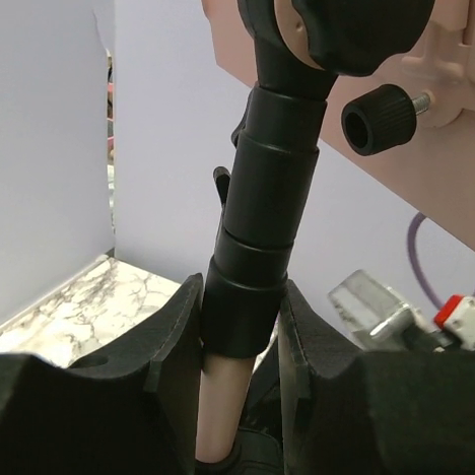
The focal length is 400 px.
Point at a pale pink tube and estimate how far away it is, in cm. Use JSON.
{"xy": [224, 376], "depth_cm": 13.1}
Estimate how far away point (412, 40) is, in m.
0.09
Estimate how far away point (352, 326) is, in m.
0.20
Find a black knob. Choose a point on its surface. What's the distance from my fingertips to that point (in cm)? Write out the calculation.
Where the fingertips would meet: pixel (243, 287), depth ≈ 14.9 cm
Black knob: pixel (378, 120), depth ≈ 12.0 cm
Forward = object depth - fingertip depth = 12.0 - 14.9 = -2.9 cm
Right of the fingertips ≈ 4.2 cm
Down from the fingertips ≈ -5.4 cm
Distance = √(forward² + right² + down²) = √((-2.9)² + 4.2² + (-5.4)²) = 7.4 cm
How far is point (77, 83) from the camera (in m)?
0.64
